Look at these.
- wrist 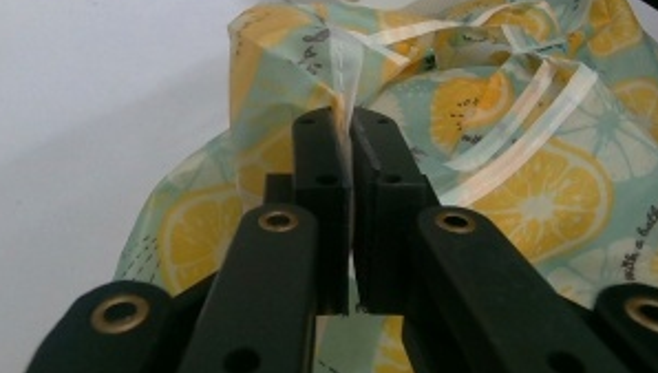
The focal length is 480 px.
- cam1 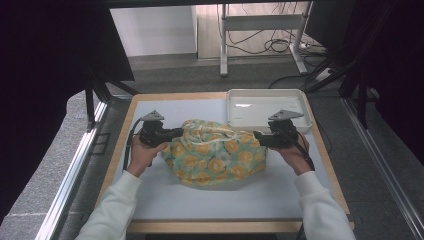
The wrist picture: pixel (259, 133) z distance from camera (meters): 0.14
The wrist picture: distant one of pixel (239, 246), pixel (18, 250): pixel (18, 250)
